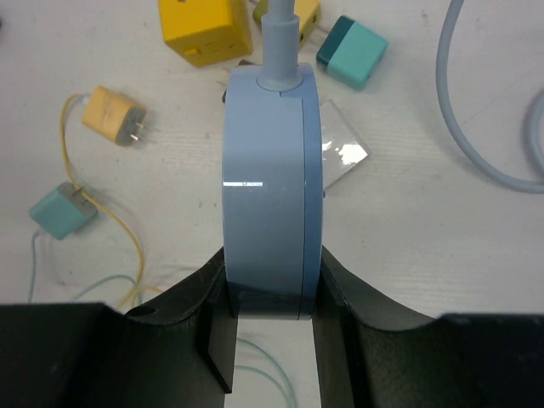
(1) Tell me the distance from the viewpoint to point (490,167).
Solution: 26.7 centimetres
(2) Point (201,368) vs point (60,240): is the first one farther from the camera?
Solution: No
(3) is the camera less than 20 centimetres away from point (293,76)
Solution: Yes
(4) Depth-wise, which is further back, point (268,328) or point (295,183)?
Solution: Point (268,328)
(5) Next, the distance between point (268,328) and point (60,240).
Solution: 24.3 centimetres
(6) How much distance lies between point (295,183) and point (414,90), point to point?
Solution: 23.6 centimetres
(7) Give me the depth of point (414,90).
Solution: 27.8 centimetres
